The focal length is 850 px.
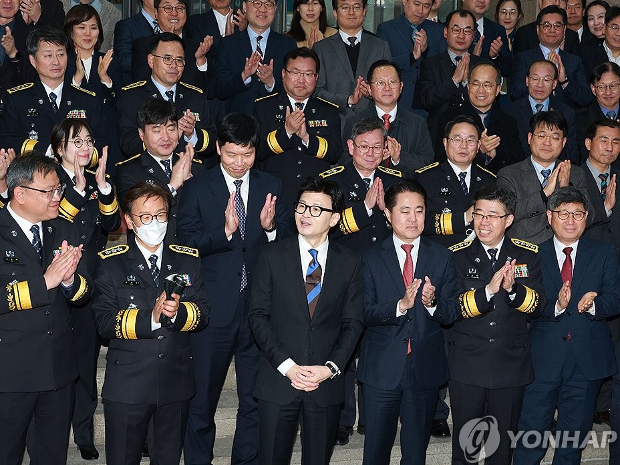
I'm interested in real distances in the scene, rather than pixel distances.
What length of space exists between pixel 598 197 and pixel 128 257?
329 cm

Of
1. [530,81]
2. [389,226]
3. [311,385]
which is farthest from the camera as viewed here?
[530,81]

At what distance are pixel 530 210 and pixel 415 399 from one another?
5.42 ft

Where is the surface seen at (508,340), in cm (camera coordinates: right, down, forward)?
(109, 59, 471)

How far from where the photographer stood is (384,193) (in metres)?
5.34

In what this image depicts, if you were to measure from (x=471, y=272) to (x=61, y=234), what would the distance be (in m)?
2.23

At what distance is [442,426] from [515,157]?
79.1 inches

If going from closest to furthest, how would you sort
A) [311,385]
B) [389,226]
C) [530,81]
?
[311,385] < [389,226] < [530,81]

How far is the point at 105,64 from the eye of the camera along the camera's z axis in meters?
6.23

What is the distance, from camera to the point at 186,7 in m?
6.79

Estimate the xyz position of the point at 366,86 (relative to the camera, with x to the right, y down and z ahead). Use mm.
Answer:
(412, -1066, 6226)

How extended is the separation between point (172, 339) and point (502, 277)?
1.75 m

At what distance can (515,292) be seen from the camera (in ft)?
15.0

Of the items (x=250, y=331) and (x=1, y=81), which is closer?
(x=250, y=331)

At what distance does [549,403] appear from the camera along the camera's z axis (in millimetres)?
4967

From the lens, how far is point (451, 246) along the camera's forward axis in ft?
16.9

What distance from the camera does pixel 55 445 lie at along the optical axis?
4249mm

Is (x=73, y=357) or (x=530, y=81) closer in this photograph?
(x=73, y=357)

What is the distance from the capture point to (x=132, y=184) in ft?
16.4

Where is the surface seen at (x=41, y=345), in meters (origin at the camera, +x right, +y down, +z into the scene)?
(-1.29, 0.55, 4.12)

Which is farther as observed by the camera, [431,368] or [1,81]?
[1,81]

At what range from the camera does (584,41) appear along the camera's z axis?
7.74 metres

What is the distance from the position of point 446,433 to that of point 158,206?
2542 mm
